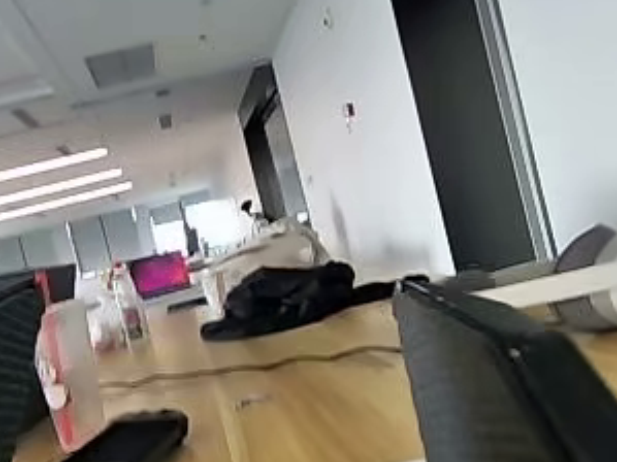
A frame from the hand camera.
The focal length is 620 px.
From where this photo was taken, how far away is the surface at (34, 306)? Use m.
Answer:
0.092
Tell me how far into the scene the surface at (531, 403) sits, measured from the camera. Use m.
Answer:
0.065
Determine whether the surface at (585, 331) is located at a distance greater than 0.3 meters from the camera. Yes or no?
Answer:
Yes
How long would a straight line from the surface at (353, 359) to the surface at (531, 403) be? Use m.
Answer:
0.785
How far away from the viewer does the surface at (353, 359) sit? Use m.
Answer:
0.833
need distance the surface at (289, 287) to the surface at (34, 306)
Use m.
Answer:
1.272
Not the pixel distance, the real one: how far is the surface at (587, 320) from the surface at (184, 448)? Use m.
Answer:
0.450
